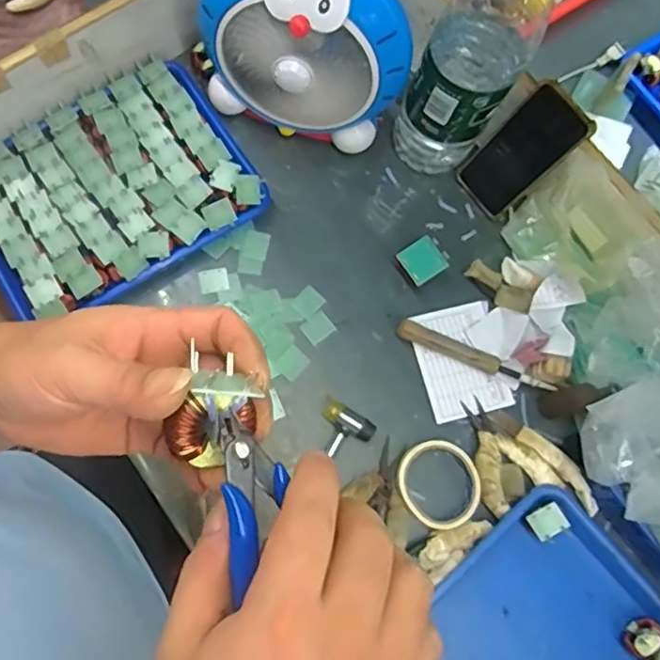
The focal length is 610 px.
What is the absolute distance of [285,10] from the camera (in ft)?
1.975

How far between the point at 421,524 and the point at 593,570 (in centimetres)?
18.6

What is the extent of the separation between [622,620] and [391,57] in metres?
0.652

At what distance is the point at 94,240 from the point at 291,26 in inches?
12.54

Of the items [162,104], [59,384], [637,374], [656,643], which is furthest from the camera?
[162,104]

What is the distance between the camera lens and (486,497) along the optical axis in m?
0.706

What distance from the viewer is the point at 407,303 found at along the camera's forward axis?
77.2 centimetres

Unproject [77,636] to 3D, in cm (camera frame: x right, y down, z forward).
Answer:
(-12.5, 15.2, 29.6)

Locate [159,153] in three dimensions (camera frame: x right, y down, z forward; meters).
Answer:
(-0.208, -0.215, 0.723)

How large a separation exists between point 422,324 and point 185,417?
52.8 centimetres

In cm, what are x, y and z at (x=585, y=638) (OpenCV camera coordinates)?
(27.3, 33.3, 69.7)

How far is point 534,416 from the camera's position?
767 millimetres

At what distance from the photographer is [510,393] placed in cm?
75.6

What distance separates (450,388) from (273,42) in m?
0.441

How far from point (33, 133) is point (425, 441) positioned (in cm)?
60.3

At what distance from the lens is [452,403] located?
0.742 m

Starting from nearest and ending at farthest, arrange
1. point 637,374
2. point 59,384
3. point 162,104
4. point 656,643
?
1. point 59,384
2. point 637,374
3. point 656,643
4. point 162,104

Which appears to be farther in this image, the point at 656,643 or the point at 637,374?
the point at 656,643

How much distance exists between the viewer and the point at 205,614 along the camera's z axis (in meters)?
0.234

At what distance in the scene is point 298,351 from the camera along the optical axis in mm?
736

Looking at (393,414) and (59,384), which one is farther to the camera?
(393,414)

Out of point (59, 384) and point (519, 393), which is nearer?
point (59, 384)

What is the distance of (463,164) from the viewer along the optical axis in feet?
2.670
